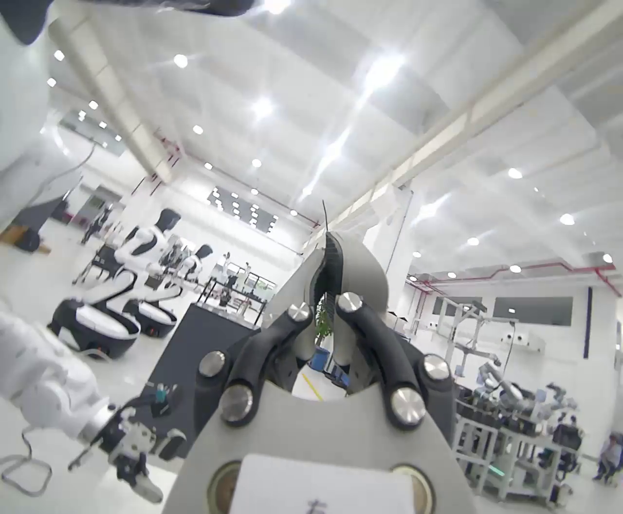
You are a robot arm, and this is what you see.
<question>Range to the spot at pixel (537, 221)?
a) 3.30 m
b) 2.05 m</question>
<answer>a</answer>
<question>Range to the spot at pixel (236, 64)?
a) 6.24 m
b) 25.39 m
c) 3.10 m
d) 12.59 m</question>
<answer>c</answer>
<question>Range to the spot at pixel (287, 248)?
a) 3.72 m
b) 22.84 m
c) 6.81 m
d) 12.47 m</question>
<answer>c</answer>
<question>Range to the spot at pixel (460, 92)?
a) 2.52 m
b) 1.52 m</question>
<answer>a</answer>
